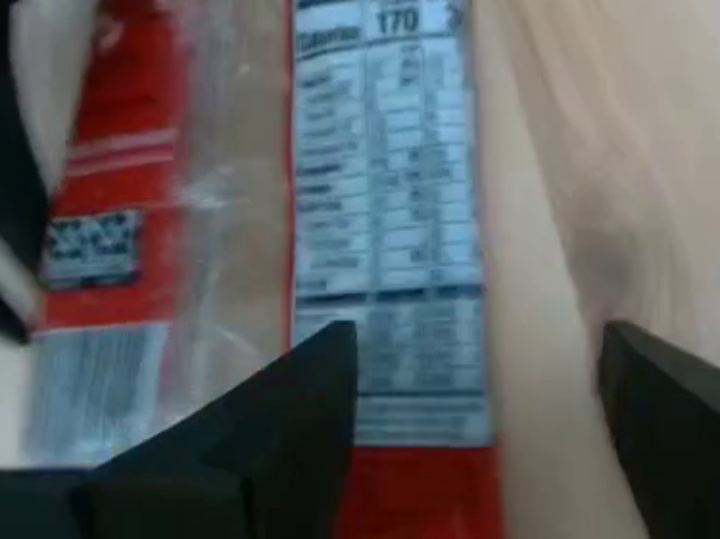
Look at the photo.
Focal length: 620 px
> How far into the scene is the spot at pixel (x=413, y=8), counting from the camera?
A: 0.127m
B: 0.215m
A: 0.127m
> Give an estimate of the distance between the spot at pixel (x=273, y=367) and the spot at pixel (x=690, y=509).
A: 0.057m
B: 0.088m
C: 0.136m
A: 0.057m
> How much distance separates the camera from the spot at pixel (x=254, y=388)?
A: 0.049m
B: 0.212m
C: 0.080m
D: 0.130m
C: 0.080m
> How much distance separates the camera from the spot at pixel (x=690, y=509)?
A: 0.075m
B: 0.051m
C: 0.035m
A: 0.075m
> Give the range difference of the spot at pixel (x=496, y=294) relative to the spot at pixel (x=273, y=367).
A: 0.026m
B: 0.082m
C: 0.046m
A: 0.026m
